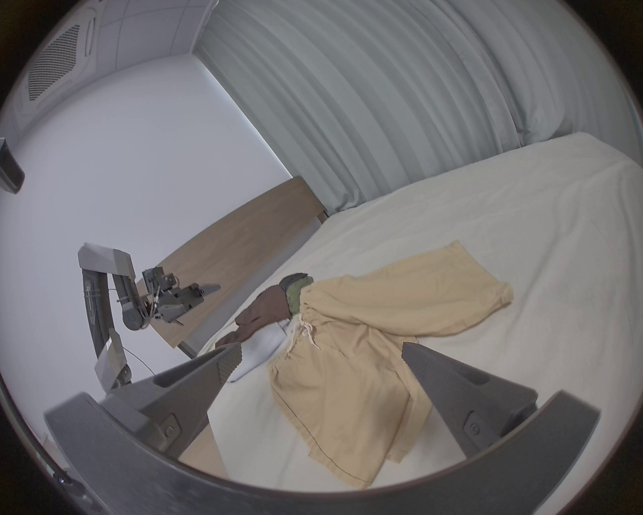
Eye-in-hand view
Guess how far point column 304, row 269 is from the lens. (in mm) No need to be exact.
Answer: 815 mm
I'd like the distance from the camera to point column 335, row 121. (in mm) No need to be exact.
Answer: 1009 mm
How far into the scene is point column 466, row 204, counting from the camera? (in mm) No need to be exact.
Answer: 459 mm
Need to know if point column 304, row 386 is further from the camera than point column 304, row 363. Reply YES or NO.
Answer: NO
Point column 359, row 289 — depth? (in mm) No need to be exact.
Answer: 418 mm
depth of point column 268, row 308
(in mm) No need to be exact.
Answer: 591 mm
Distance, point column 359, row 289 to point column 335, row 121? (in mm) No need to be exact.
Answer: 1180 mm
